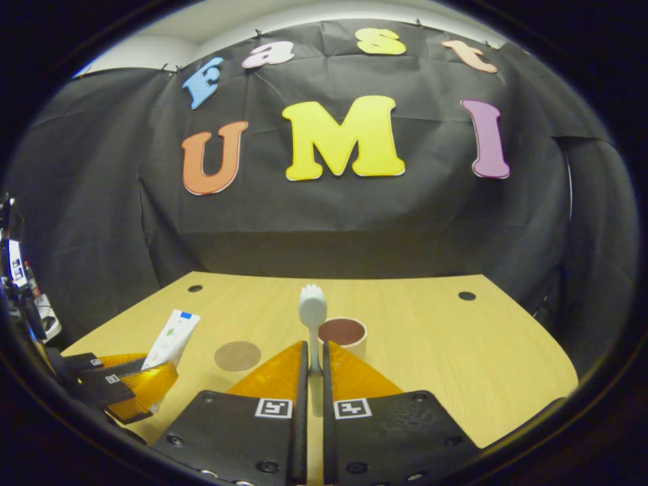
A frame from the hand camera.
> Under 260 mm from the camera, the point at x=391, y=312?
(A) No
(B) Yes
A
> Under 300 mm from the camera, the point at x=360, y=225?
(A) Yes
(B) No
B
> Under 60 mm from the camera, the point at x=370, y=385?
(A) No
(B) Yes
A
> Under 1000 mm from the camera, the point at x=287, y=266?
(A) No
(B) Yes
B
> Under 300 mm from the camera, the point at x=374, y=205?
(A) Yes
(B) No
B
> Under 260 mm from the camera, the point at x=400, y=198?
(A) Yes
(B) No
B
